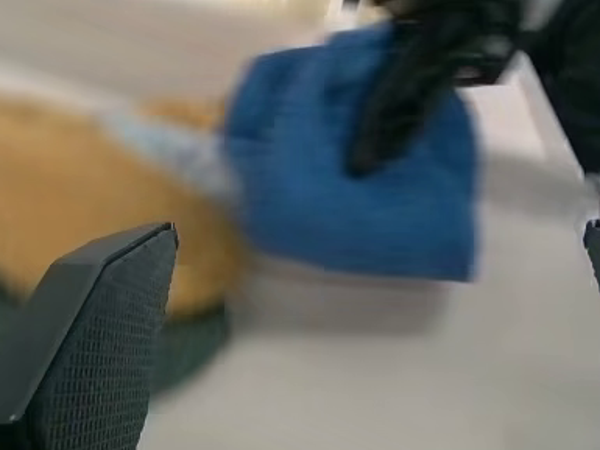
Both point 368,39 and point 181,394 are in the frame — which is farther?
point 368,39

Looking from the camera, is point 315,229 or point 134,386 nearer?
point 134,386

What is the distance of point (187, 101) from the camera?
0.328 meters

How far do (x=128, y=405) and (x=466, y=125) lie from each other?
18.3cm

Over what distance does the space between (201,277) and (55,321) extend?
0.422 feet

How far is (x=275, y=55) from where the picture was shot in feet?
0.737

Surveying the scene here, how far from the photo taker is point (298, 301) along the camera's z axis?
21.6 centimetres

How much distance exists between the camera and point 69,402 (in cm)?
6.7

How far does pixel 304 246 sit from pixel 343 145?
39mm

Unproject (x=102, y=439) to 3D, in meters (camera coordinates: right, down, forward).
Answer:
(-0.023, 0.025, 0.074)

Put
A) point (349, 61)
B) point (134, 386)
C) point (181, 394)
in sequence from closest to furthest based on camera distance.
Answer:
point (134, 386) → point (181, 394) → point (349, 61)

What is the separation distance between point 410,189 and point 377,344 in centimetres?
5.6

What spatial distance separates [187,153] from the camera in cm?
25.9

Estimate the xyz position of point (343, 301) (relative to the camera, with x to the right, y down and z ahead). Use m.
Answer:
(0.016, 0.027, 0.220)

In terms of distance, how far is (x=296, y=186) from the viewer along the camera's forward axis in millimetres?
201

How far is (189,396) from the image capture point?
174mm

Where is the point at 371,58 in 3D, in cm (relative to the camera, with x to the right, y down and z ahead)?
(2.6, -6.1, 22.0)

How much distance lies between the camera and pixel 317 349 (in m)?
0.197

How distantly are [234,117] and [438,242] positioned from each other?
8.7cm

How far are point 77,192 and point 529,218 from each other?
7.90 inches

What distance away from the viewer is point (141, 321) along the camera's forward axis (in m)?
0.089

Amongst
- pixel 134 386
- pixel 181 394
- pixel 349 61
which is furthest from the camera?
pixel 349 61

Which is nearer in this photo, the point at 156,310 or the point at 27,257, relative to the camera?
the point at 156,310
